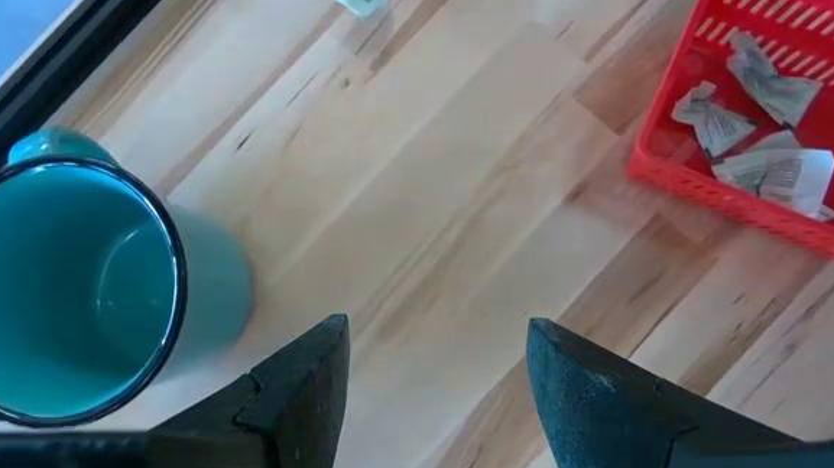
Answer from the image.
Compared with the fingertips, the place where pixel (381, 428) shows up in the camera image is lower.
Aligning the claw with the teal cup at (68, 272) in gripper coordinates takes 19 cm to the left and 4 cm down.
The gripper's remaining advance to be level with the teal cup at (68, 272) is 14 cm.
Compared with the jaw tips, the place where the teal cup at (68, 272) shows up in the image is higher.
